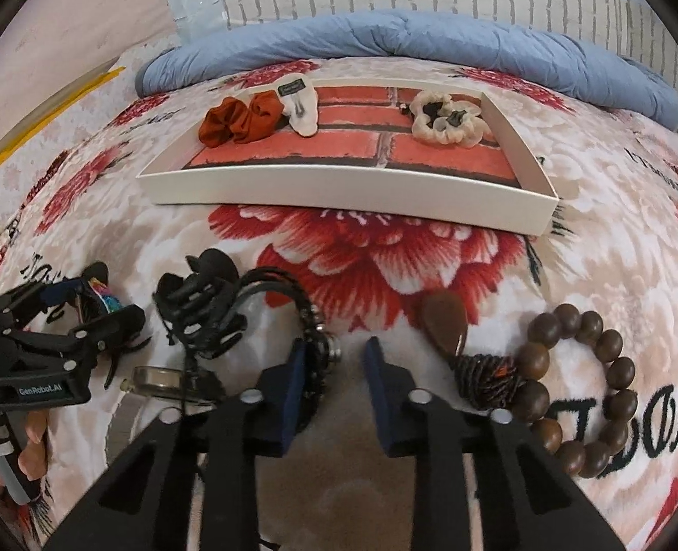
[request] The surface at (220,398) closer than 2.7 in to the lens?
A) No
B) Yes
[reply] A)
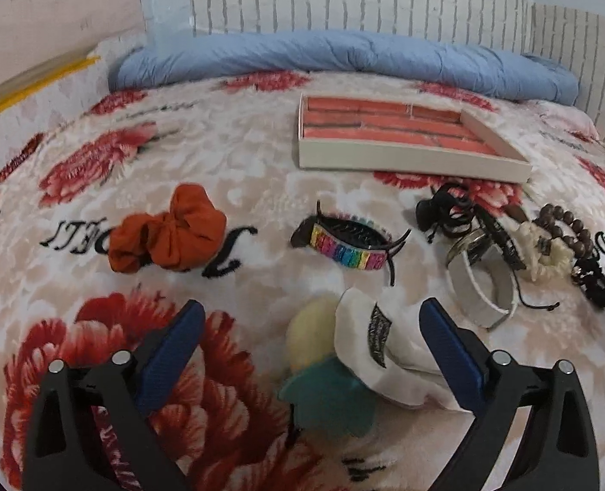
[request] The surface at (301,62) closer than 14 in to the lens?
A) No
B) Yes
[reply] A)
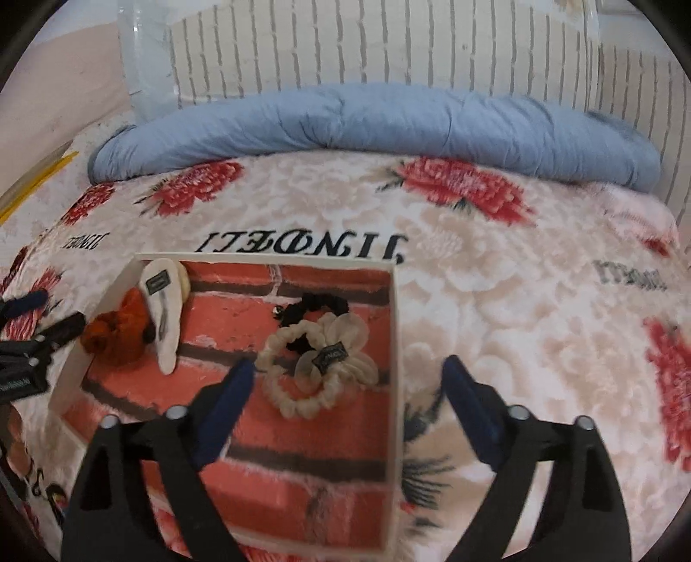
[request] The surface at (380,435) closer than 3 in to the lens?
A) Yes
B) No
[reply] B)
